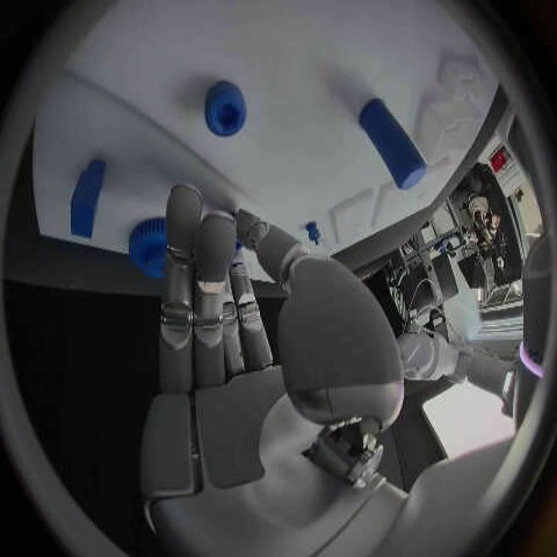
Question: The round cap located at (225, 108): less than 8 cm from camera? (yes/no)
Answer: Yes.

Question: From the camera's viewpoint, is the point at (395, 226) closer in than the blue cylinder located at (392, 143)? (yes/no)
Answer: No.

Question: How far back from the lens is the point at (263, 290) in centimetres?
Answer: 42.2 cm.

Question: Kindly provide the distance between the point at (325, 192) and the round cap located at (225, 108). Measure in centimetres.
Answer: 11.1 cm.

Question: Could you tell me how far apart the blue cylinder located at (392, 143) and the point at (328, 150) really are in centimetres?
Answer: 4.4 cm.

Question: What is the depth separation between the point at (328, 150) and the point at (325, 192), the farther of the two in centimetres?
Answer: 4.5 cm.

